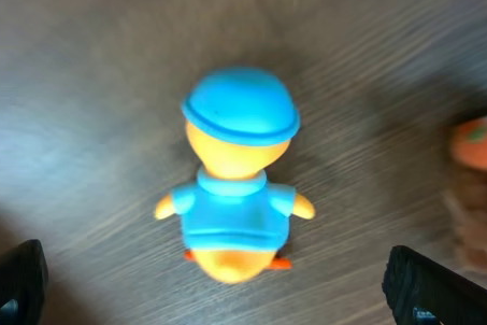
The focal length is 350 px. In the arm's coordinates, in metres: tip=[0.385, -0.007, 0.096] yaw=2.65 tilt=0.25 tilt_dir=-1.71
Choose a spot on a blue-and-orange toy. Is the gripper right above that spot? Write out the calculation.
Blue-and-orange toy: at (235, 208)
Going straight down, the gripper lands at: (235, 176)
Gap right in the picture ≈ 0.000 m
Gap up in the picture ≈ -0.013 m
Picture right, in the arm's axes = (cos(yaw), sin(yaw)) = (cos(2.65), sin(2.65)) = (-0.882, 0.472)
Picture up, in the arm's axes = (-sin(yaw), cos(yaw)) = (-0.472, -0.882)
Move = gap right × picture right + gap up × picture up = 0.000 × (-0.882, 0.472) + (-0.013) × (-0.472, -0.882) = (0.006, 0.011) m
Goal = tip + move = (0.385, -0.007) + (0.006, 0.011) = (0.391, 0.004) m
Distance to move = √(0.006² + 0.011²) = 0.013 m
Lined up (within 0.02 m)? 0.013 < 0.02, so yes
